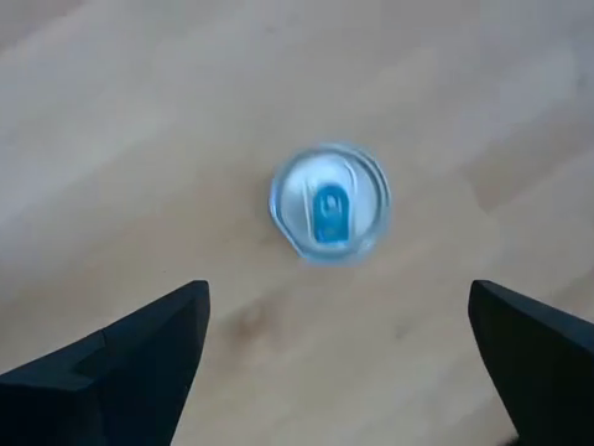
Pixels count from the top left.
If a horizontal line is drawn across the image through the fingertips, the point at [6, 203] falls above it.
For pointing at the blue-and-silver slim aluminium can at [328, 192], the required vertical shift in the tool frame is down.
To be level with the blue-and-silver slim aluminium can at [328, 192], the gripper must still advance 19.7 cm.
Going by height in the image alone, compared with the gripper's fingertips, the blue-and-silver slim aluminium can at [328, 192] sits higher.
